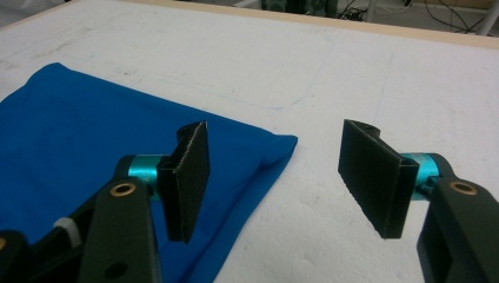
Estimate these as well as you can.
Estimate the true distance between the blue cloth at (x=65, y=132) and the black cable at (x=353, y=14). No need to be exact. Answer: ~200 cm
